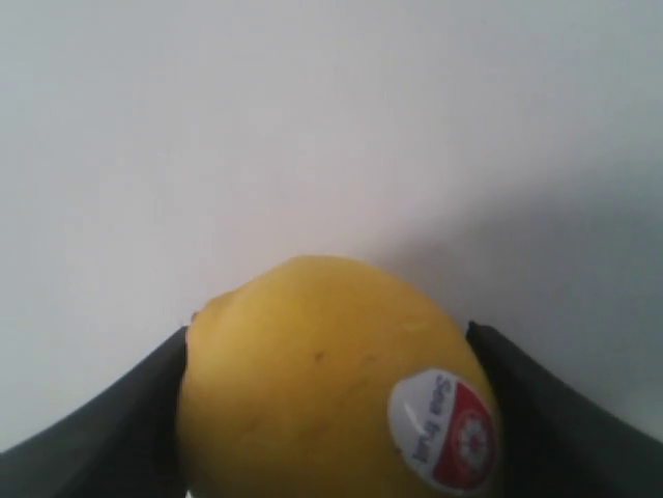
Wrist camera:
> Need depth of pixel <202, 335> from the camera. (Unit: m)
about 0.092 m
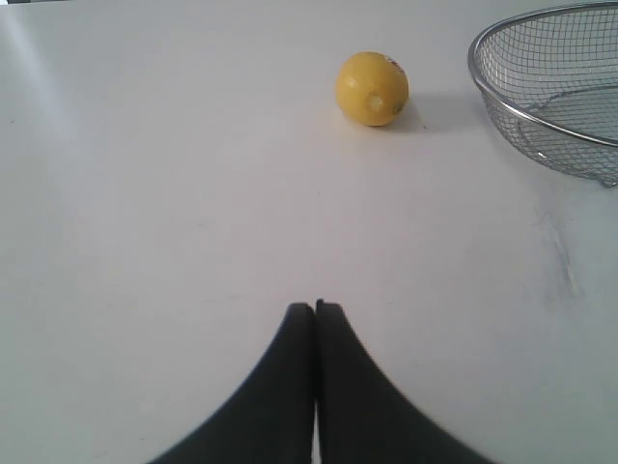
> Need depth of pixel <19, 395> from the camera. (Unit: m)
about 0.243 m
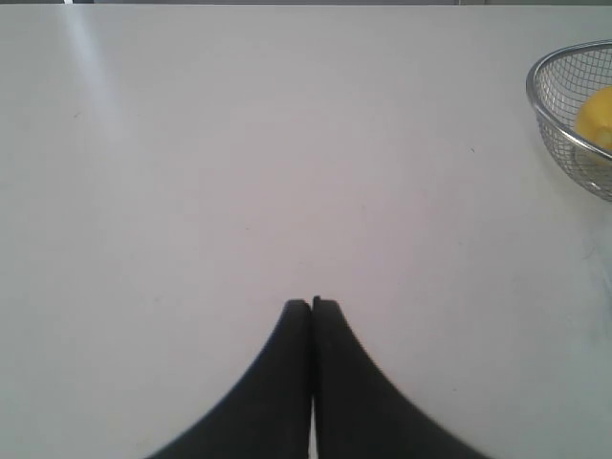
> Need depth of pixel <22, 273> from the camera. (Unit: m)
about 0.307 m
